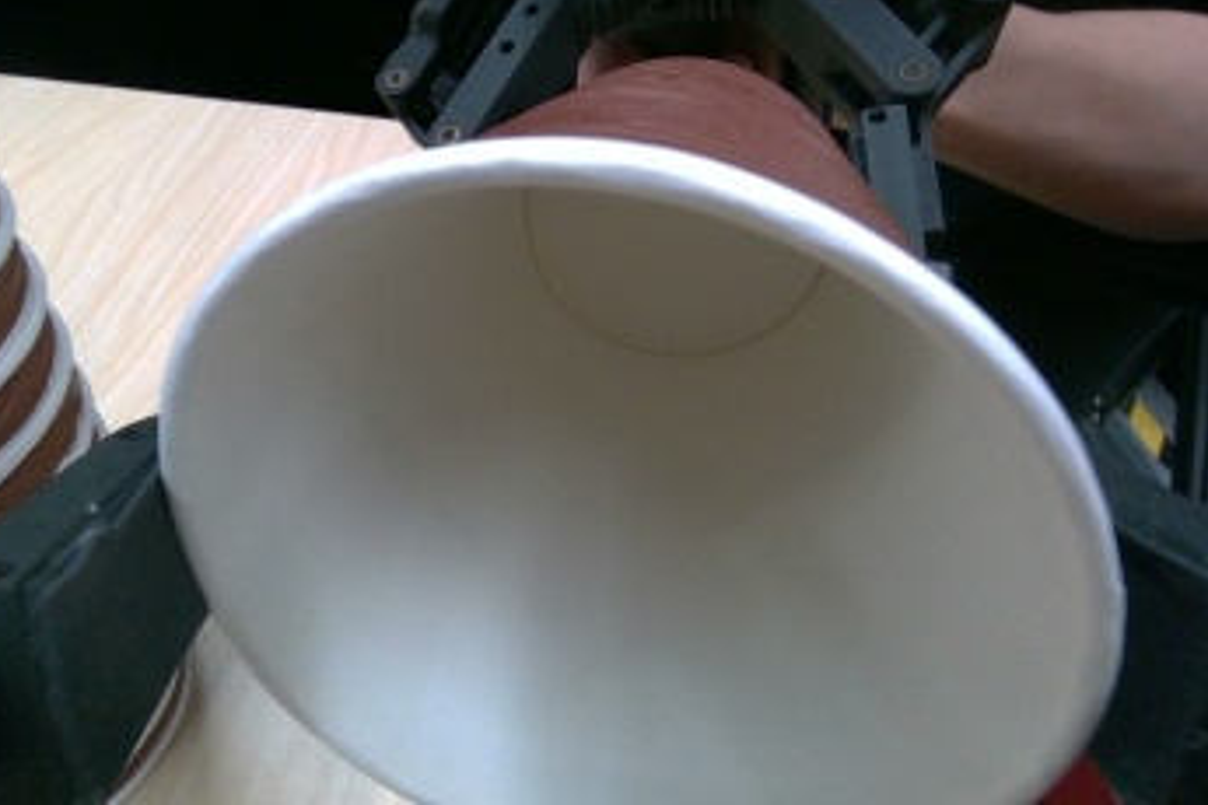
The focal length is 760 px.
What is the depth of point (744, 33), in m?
0.170
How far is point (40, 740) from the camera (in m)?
0.062
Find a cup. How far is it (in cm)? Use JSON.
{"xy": [649, 474], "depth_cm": 12.1}
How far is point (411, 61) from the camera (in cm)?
16.8
